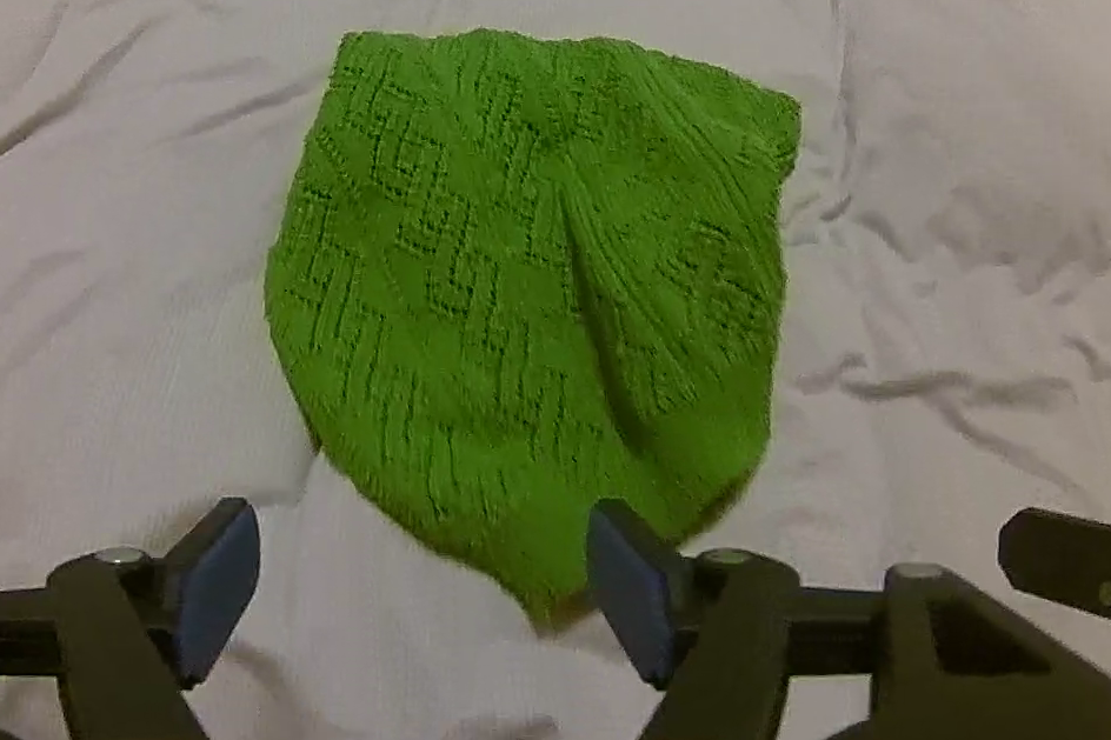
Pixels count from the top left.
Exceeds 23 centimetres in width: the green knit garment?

yes

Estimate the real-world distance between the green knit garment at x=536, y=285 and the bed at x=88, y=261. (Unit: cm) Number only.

27.7

